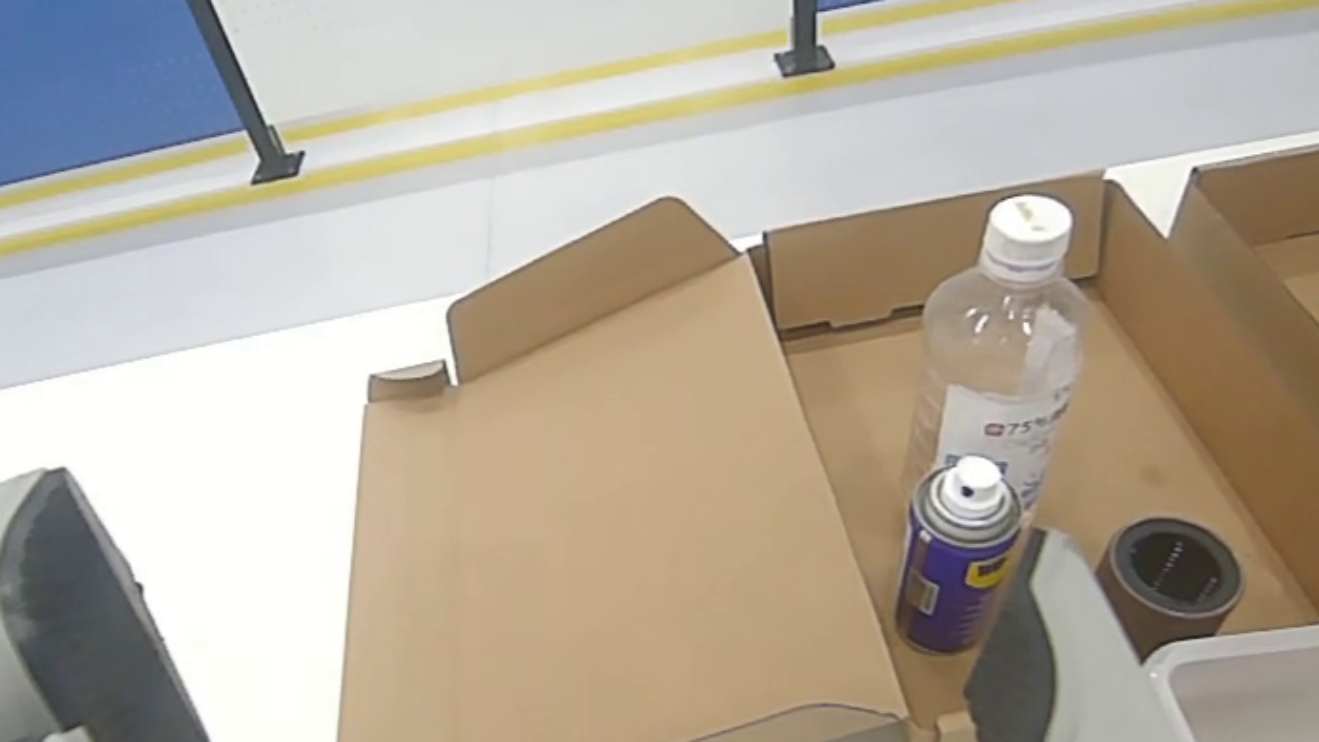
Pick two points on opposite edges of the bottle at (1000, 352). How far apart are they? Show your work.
Real size ≈ 6.4 cm
Endpoints: (925, 344), (1079, 361)
Apparent size = √((1079 − 925)² + (361 − 344)²) = 155 px
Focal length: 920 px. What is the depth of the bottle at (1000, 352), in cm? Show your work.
Depth = focal length × real size ÷ apparent size = 920 × 6.4 ÷ 155 = 38.0 cm
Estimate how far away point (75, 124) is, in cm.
252.9
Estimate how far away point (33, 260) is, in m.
2.51
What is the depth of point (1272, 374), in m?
0.42
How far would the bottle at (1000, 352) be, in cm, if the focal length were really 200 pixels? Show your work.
Depth = focal length × real size ÷ apparent size = 200 × 6.4 ÷ 155 = 8.3 cm
